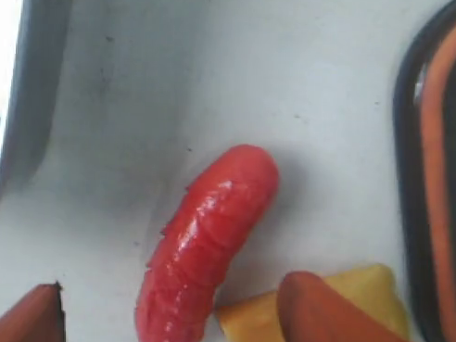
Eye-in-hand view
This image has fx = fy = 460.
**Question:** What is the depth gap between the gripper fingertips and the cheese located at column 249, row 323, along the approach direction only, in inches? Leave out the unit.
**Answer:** 1.5

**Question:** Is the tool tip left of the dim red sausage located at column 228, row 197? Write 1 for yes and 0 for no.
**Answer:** 1

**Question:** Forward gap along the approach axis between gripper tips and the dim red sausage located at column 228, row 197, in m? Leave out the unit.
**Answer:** 0.043

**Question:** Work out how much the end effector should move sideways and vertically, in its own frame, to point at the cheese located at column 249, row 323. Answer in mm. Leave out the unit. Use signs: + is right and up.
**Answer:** (27, -31)

